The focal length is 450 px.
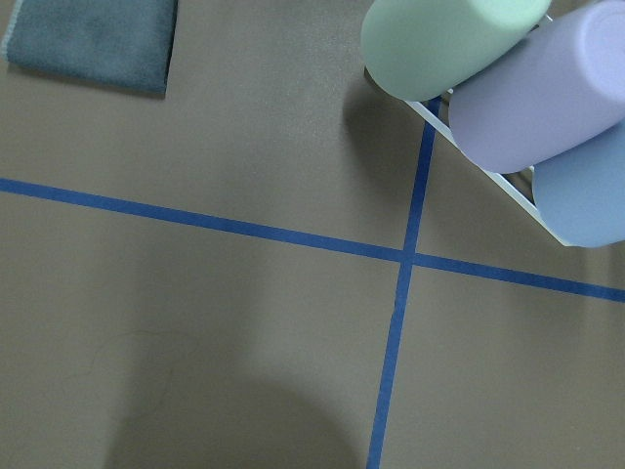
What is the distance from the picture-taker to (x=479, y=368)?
0.361m

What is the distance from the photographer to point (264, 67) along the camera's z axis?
364 mm

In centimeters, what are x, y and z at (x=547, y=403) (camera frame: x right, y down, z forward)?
(18.8, 13.7, 36.2)

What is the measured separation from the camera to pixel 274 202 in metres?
0.360

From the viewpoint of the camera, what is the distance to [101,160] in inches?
13.95

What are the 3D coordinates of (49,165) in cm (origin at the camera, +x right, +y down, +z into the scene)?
(-20.7, -5.3, 35.2)

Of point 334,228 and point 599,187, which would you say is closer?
point 599,187

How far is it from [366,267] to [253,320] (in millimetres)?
99

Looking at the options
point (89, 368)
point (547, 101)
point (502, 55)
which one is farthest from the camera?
point (89, 368)

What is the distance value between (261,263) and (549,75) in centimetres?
23.0

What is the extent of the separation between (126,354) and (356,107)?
10.46 inches

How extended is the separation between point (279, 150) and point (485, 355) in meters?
0.232

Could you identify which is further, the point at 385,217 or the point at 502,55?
the point at 385,217

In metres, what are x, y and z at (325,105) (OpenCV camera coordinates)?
(0.010, -0.104, 0.365)

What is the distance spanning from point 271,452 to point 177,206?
20.5 centimetres

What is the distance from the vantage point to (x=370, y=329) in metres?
0.358

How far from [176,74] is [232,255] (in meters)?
0.151

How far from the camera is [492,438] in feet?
1.177

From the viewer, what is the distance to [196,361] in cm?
35.1

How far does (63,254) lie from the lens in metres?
0.350

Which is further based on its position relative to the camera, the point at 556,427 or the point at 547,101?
the point at 556,427

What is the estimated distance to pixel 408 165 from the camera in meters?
0.366

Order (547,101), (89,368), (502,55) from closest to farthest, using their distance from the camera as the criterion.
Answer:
(547,101)
(502,55)
(89,368)
